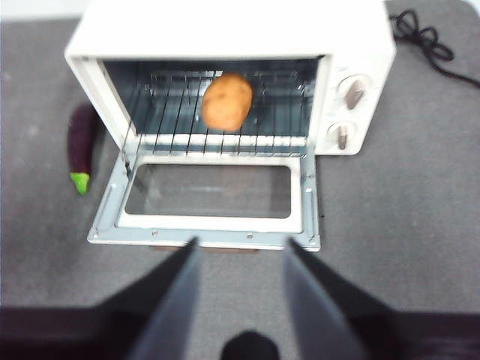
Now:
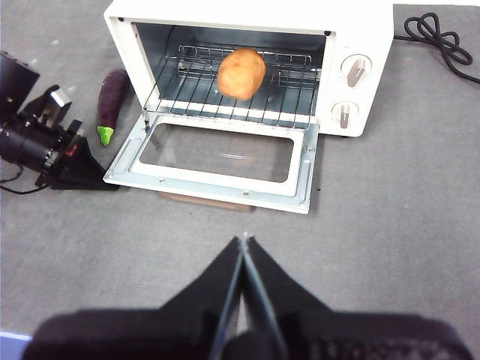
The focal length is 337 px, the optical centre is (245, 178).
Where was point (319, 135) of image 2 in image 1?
[316, 157]
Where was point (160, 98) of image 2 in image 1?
[138, 134]
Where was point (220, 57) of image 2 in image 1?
[198, 80]
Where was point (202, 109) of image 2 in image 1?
[189, 143]
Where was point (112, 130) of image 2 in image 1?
[88, 176]
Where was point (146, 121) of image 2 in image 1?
[126, 164]
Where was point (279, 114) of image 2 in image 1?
[271, 140]
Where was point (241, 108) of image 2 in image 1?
[230, 136]
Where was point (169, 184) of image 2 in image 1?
[164, 236]
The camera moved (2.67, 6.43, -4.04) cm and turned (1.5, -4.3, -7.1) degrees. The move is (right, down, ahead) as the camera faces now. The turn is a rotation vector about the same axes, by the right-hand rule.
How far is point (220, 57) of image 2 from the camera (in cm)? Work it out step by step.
Match in image 1: (198, 80)
Lens distortion: small
Without the rotation = (198, 80) rotated by (-1.5, 4.3, 7.1) degrees = (235, 87)
Shift in y = 87 - 57 = 30 px
Pixels from centre = 87 - 178 = -91 px
Depth = (focal length * move down - pixels from centre * move ahead) / shift = (337 * 6.43 - (-91) * (-4.04)) / 30 = (2166.91 - 367.64) / 30 = 1799.27 / 30 = 60.0 cm
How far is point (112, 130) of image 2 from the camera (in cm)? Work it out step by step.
Match in image 1: (88, 176)
Lens distortion: small
Without the rotation = (88, 176) rotated by (-1.5, 4.3, 7.1) degrees = (119, 167)
Shift in y = 167 - 130 = 37 px
Pixels from centre = 167 - 178 = -11 px
Depth = (focal length * move down - pixels from centre * move ahead) / shift = (337 * 6.43 - (-11) * (-4.04)) / 37 = (2166.91 - 44.44) / 37 = 2122.47 / 37 = 57.4 cm
